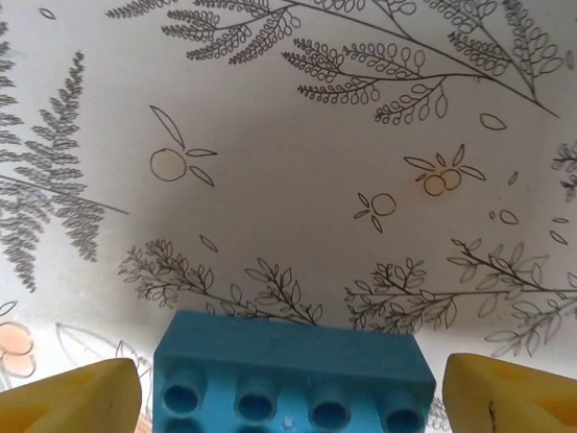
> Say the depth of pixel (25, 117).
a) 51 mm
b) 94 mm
b
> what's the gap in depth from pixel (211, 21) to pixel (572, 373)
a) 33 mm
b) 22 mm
b
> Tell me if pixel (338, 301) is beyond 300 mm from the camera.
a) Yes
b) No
b
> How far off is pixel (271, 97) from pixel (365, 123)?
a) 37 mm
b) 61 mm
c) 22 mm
c
